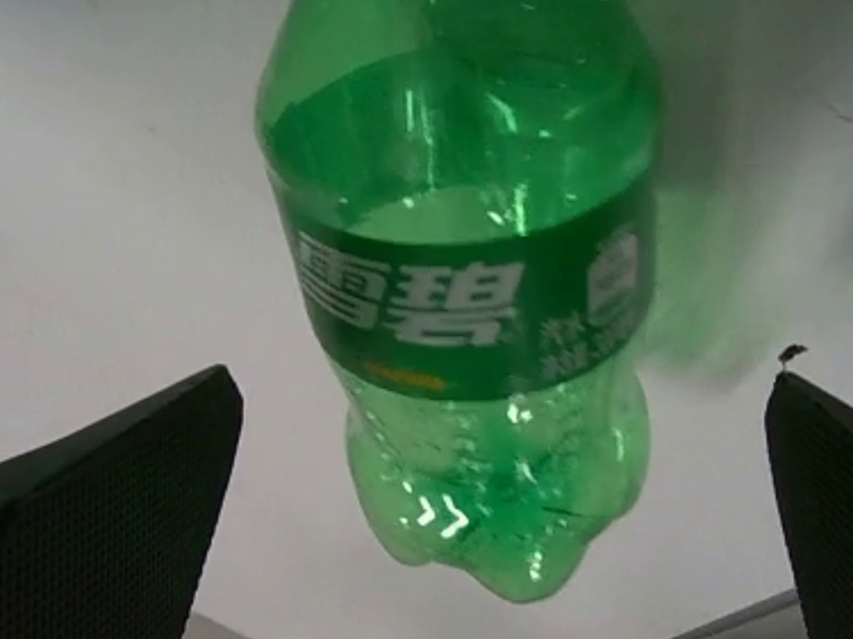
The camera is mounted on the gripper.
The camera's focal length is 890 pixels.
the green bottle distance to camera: 0.113 m
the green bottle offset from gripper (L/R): left by 0.004 m
